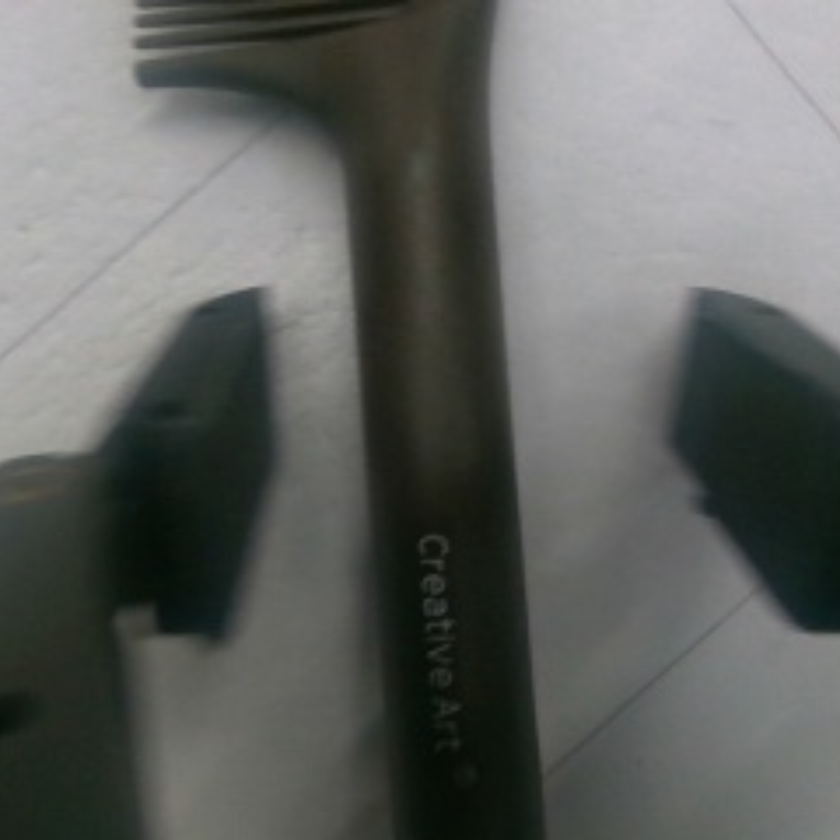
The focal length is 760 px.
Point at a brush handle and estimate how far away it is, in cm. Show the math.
Position in the image: (439, 418)
Edge pixels: (369, 436), (508, 426)
Size in the image = sqrt((508 - 369)**2 + (436 - 426)**2) = 139 px
Actual size ~ 1.7 cm
Depth = focal length * actual size / size in the image = 760 * 1.7 / 139 = 9.3 cm
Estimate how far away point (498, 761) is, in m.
0.088
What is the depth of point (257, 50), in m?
0.096
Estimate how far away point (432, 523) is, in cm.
8.9
